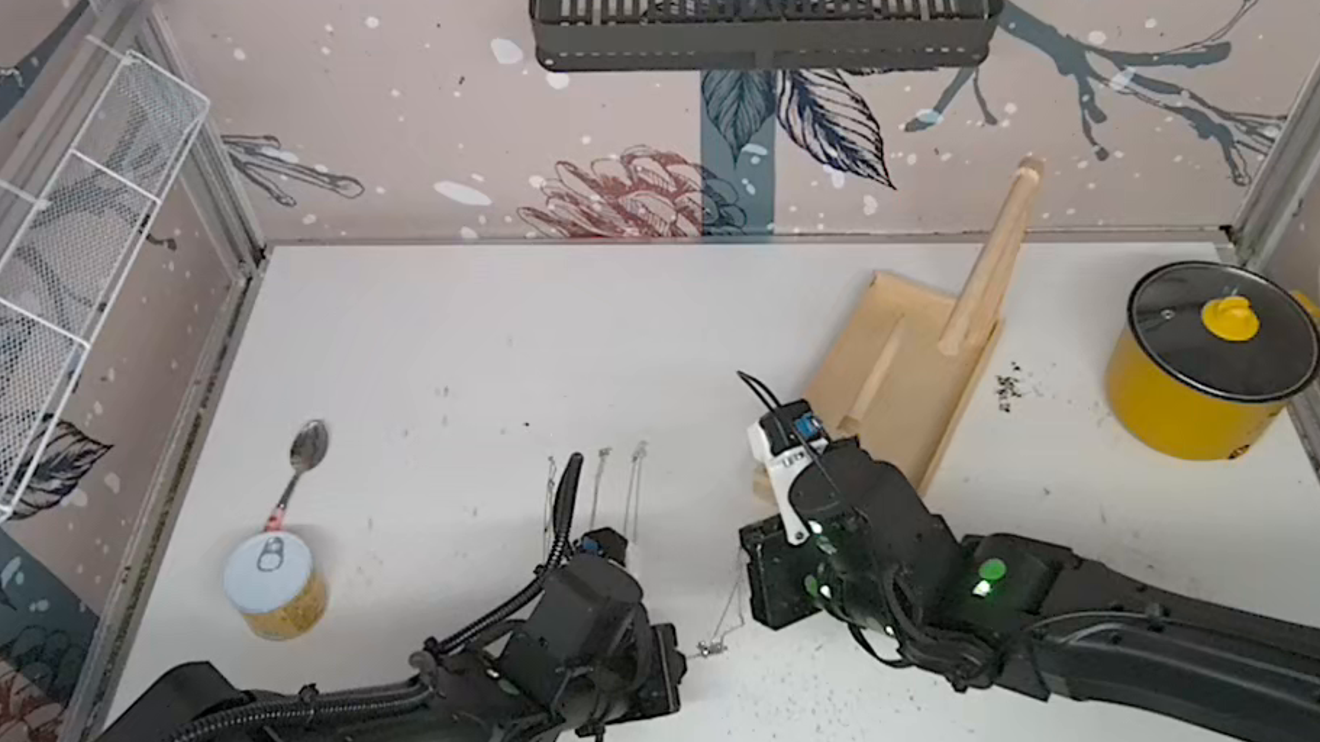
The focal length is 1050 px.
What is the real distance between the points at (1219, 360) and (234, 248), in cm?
106.7
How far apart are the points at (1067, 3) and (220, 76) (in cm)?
86.3
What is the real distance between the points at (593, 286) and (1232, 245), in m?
0.766
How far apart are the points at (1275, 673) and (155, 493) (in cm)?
101.1
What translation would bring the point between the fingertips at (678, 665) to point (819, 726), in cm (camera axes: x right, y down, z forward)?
11.7, 4.4, -2.2
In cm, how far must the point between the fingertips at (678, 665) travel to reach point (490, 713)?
29.0
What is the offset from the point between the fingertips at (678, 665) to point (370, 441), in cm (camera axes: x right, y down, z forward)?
-31.2, -17.5, 16.0
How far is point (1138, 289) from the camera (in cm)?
101.9
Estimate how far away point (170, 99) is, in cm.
94.0
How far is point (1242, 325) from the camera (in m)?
0.964
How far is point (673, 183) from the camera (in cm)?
121.5
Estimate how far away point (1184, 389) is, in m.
0.950
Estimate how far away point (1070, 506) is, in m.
0.999
